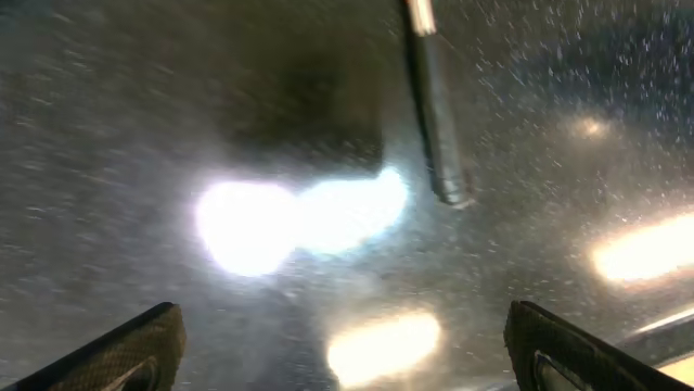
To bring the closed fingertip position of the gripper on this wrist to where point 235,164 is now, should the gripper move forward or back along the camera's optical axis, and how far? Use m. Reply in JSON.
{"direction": "forward", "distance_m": 0.088}

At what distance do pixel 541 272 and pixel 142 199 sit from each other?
238 millimetres

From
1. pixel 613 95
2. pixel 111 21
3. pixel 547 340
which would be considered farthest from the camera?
pixel 613 95

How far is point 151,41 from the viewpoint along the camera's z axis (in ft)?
0.547

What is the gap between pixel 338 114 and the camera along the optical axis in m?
0.183

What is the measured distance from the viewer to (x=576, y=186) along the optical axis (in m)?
0.206

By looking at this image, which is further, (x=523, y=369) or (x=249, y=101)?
(x=249, y=101)

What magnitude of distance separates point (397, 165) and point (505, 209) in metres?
0.071

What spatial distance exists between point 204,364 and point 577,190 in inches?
9.82

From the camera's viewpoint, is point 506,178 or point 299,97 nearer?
point 299,97

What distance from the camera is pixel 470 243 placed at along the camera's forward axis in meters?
0.211

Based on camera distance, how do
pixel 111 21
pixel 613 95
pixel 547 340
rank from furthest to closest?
1. pixel 613 95
2. pixel 111 21
3. pixel 547 340

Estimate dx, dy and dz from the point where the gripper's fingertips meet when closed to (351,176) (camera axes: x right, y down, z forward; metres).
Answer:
(0.002, -0.041, 0.095)

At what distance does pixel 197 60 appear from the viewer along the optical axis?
0.170 m

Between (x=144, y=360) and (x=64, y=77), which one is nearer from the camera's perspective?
(x=144, y=360)

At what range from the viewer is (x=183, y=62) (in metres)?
0.170

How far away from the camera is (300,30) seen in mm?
170

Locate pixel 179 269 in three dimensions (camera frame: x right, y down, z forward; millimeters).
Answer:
(-95, 40, 200)

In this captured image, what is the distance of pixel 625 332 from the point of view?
0.242 meters

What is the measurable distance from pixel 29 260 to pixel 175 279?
7.6 cm

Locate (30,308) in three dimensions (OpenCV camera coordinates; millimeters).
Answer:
(-179, 62, 199)

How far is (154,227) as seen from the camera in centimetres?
19.2

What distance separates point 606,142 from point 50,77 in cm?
29.2

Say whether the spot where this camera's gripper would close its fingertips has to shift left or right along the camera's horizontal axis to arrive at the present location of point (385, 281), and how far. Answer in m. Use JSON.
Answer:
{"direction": "right", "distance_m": 0.023}

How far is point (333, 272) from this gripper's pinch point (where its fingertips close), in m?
0.112

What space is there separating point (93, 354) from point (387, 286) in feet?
0.536

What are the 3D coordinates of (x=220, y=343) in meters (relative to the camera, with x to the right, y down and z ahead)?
(-0.078, 0.088, 0.216)
